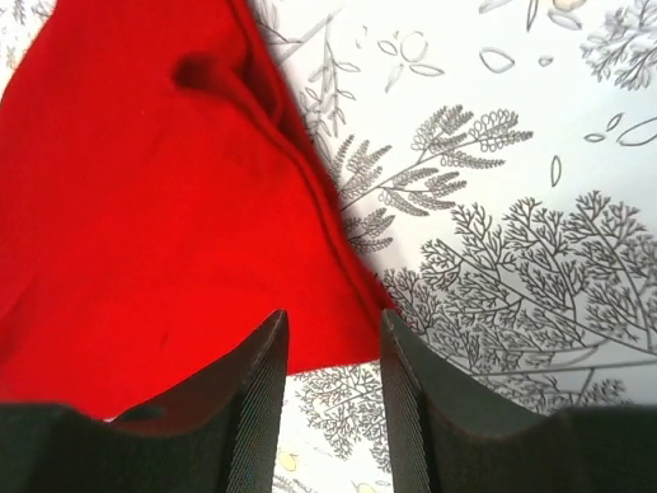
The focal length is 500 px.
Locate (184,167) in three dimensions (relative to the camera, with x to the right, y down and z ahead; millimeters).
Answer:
(-57, -32, 200)

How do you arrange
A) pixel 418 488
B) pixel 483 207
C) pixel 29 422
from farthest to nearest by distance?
pixel 483 207 > pixel 418 488 > pixel 29 422

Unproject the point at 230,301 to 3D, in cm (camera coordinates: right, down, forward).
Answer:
(-4.2, 2.4, 21.3)

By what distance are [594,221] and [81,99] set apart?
220mm

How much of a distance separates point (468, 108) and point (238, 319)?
0.425ft

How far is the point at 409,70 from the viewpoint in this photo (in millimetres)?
141

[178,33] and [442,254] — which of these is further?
[178,33]

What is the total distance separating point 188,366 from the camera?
0.829 feet

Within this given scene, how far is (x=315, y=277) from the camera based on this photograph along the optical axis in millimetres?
178

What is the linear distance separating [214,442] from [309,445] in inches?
6.51

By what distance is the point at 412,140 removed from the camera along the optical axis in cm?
14.6

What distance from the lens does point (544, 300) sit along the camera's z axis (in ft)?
0.440

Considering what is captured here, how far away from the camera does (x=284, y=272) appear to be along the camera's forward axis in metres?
0.187

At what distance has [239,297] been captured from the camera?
0.208m

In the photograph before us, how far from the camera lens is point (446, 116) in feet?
0.451

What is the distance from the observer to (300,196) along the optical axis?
0.559 ft

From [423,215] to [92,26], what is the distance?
0.164 meters

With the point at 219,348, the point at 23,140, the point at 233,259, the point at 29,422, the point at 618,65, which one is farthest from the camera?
the point at 23,140

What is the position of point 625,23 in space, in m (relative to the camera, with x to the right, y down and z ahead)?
(0.064, -0.048, 0.106)

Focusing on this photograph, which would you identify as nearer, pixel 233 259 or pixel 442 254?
pixel 442 254

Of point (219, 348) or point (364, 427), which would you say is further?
point (219, 348)

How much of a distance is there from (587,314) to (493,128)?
5.4 cm

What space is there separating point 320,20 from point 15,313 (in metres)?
0.347
